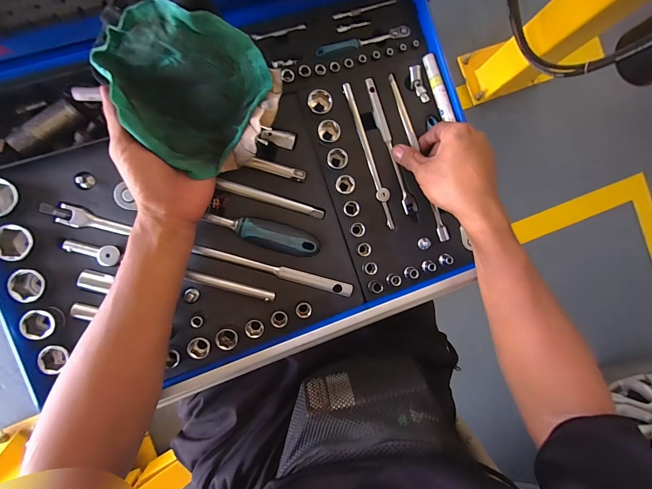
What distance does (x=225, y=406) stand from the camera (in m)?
0.399

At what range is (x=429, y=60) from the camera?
381 mm

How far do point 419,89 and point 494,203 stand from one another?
191 mm

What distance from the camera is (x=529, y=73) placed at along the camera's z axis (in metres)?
1.201

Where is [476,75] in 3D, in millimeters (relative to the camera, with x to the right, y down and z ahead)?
(609, -685, 1214)

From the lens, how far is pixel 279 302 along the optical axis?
368 millimetres

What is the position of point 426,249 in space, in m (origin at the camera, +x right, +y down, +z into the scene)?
(0.135, 0.006, 0.401)

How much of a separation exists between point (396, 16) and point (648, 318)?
1.785m

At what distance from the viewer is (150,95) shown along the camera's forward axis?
11.48 inches

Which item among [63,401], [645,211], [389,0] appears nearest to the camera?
[63,401]

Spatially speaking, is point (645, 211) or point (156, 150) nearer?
point (156, 150)

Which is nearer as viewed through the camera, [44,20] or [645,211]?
[44,20]

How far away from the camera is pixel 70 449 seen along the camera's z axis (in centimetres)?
24.9

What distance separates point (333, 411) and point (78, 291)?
0.326 m

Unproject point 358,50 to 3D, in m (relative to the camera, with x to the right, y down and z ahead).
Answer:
(0.041, -0.245, 0.378)

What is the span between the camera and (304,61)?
1.214 ft

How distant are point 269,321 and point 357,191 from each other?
19.6cm

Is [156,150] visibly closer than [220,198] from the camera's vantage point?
Yes

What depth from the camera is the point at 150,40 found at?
0.263 m

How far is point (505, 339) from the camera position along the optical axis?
33.9 cm

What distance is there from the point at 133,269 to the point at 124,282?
0.014 meters

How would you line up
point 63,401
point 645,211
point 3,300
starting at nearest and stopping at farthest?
point 63,401 → point 3,300 → point 645,211

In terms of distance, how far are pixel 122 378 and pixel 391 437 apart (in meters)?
0.274
